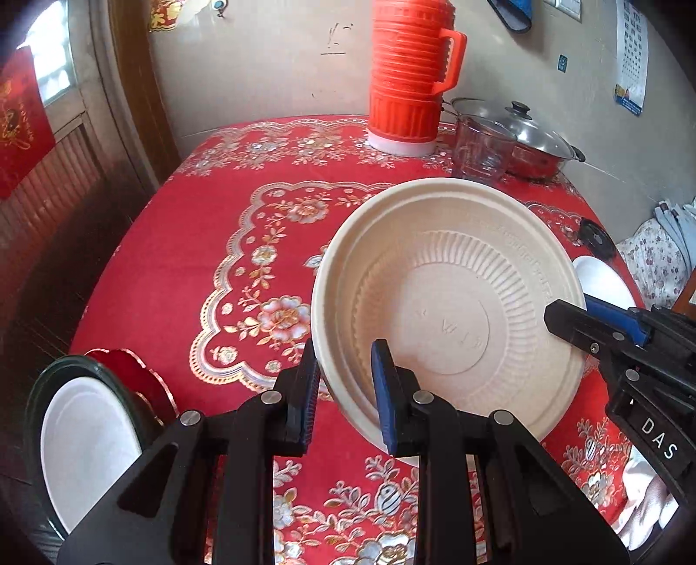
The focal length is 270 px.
Out of point (330, 379) and point (310, 126), which is closer in?
point (330, 379)

Distance from camera: which is greater, point (415, 426) or point (506, 205)?
point (506, 205)

How far is point (537, 412) from where the picture was taken, in inches? Leave out the unit.
3.8

Need depth of point (493, 123) from the camera. (in inches) Leave out the unit.
11.7

camera to point (352, 209) distance pls
(in inches) Leave out the unit.
12.5

